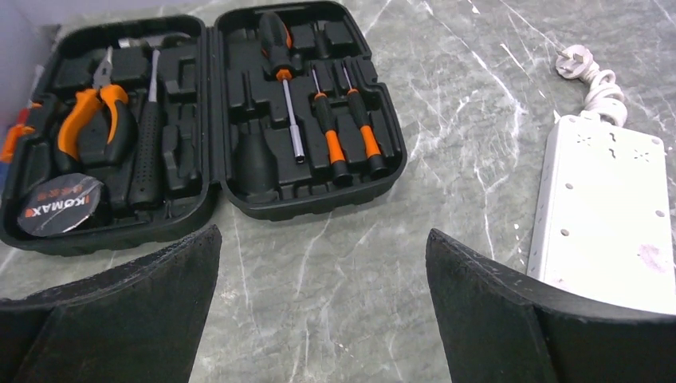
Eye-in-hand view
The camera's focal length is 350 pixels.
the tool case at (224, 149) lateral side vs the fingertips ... left
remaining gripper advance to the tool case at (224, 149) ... 114 millimeters
